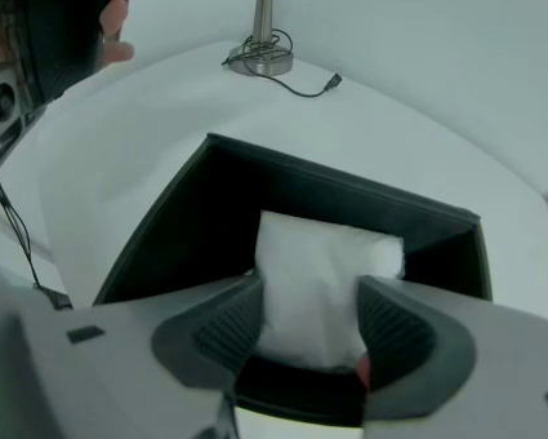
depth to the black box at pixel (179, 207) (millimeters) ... 115
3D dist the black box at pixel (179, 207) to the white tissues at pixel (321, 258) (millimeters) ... 88
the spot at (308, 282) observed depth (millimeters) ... 108
